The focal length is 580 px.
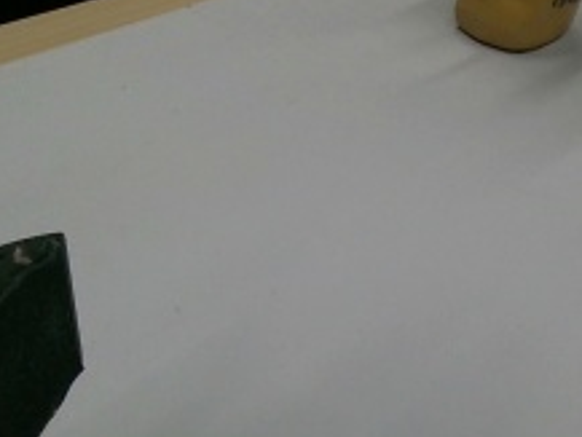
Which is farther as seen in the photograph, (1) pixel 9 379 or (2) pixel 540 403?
(2) pixel 540 403

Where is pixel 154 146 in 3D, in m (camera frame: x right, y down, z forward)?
(-0.068, -0.036, 0.300)

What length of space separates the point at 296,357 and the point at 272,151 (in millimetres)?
124

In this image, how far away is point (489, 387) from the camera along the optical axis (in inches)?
7.67

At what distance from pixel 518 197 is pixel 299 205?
4.08 inches

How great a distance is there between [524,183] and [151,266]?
0.580 ft

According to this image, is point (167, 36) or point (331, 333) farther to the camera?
point (167, 36)

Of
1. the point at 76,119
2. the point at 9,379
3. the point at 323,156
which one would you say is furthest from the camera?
the point at 76,119

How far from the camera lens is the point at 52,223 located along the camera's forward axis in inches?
10.19

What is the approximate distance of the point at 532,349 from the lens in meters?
0.206

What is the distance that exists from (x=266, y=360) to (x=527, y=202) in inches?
5.73

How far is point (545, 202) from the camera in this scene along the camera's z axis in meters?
0.266

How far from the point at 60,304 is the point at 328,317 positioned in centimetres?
14.2

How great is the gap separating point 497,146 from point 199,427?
0.206 m

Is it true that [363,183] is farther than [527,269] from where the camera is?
Yes

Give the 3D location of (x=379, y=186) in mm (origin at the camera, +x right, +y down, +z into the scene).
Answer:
(42, -15, 276)

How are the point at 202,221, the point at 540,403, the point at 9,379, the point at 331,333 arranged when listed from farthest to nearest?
the point at 202,221
the point at 331,333
the point at 540,403
the point at 9,379

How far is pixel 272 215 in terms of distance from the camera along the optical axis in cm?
26.1

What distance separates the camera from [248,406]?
0.191 meters

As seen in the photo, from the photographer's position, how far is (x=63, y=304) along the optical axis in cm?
8.9

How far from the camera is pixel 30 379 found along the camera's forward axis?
0.081 meters

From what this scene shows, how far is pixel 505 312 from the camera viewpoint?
0.219m

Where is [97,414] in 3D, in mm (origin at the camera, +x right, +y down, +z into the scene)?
(-63, 64, 190)
